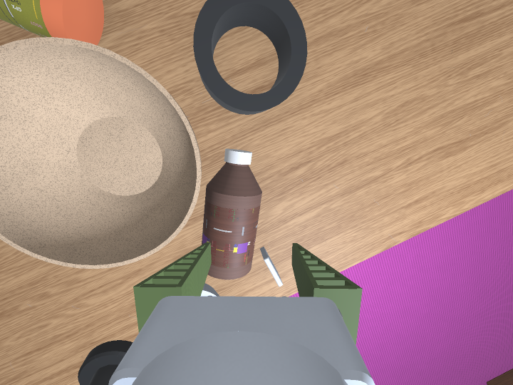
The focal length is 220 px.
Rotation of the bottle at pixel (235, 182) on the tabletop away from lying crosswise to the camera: 82 deg
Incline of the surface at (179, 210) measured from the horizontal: 66 deg
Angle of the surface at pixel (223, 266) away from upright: 79 deg
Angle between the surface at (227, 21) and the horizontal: 90 deg
